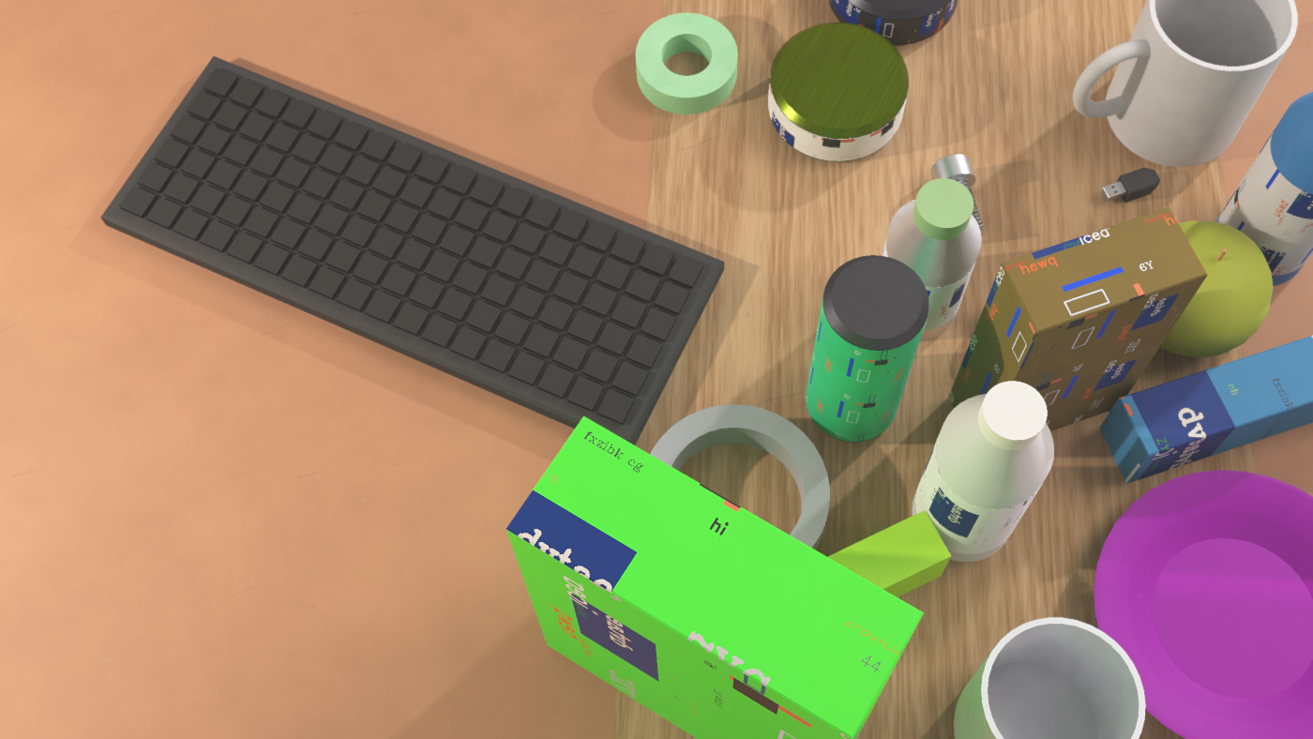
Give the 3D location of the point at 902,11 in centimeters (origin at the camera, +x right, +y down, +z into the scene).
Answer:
(15.4, -22.3, 95.4)

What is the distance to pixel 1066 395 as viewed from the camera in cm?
82.2

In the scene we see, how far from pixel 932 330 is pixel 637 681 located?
0.275m

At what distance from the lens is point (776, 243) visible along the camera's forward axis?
3.045 ft

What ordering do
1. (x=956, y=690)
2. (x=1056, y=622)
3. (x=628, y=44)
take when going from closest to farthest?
1. (x=1056, y=622)
2. (x=956, y=690)
3. (x=628, y=44)

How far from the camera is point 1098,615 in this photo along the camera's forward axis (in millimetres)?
812

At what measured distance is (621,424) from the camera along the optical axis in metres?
0.867

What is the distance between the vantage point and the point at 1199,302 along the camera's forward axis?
32.85 inches

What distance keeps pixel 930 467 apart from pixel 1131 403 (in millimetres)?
128

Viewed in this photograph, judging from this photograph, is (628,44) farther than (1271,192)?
Yes

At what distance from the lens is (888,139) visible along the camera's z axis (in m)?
0.947

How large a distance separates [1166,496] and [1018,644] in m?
0.134

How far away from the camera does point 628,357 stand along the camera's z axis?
0.880 m

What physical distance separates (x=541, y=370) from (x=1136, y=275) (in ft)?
1.100

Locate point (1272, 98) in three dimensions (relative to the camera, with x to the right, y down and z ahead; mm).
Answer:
(388, -170, 963)

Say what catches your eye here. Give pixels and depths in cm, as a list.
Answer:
- plate (1215, 604): 82.8 cm

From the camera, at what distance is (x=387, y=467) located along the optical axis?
0.875 metres

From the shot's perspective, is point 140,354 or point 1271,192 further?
point 140,354
